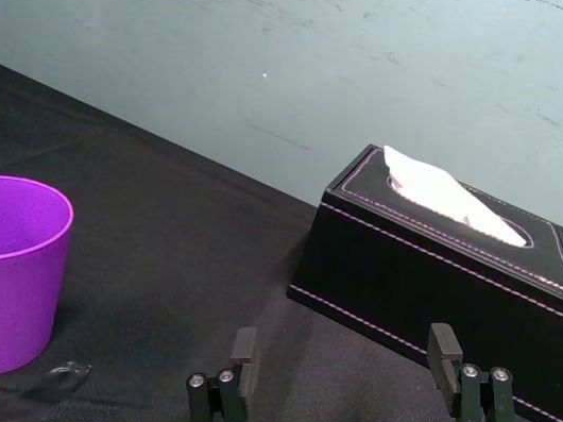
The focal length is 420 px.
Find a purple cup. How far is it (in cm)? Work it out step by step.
Location: (21, 215)
Edge pixels: (23, 179), (23, 365)
Size in pixels = 365 − 179 = 186 px
Physical size ≈ 9.4 cm
Depth = focal length × physical size ÷ size in pixels = 420 × 9.4 ÷ 186 = 21.2 cm
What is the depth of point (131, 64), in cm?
76.7
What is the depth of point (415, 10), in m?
0.573
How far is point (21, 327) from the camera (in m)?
0.193
